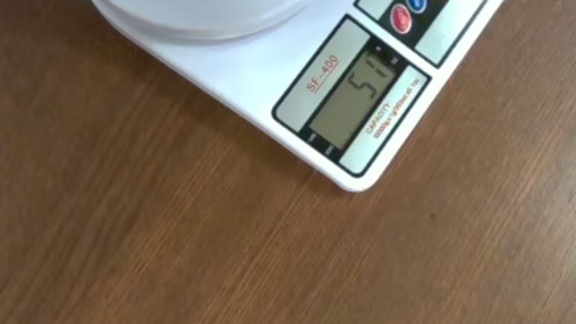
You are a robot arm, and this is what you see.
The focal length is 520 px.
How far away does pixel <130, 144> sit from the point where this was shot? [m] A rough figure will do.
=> 0.29 m
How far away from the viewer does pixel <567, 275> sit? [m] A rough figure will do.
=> 0.25 m
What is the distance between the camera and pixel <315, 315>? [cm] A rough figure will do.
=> 26 cm
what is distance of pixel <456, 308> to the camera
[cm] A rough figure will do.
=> 25 cm
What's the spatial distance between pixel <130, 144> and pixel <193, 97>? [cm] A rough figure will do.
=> 4 cm
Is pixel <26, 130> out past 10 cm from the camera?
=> yes
